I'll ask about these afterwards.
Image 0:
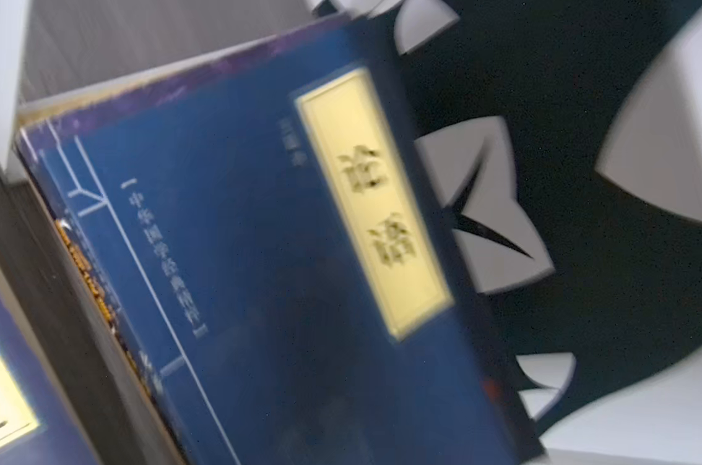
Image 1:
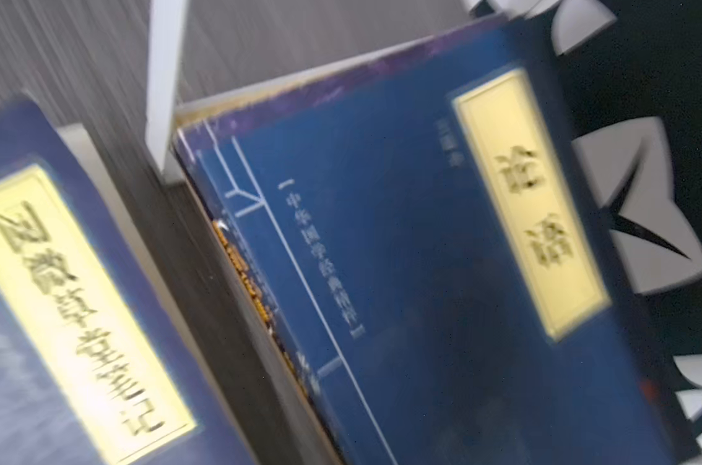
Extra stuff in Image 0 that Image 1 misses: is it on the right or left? right
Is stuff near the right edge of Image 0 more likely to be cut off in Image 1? yes
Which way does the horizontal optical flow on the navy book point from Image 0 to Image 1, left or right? right
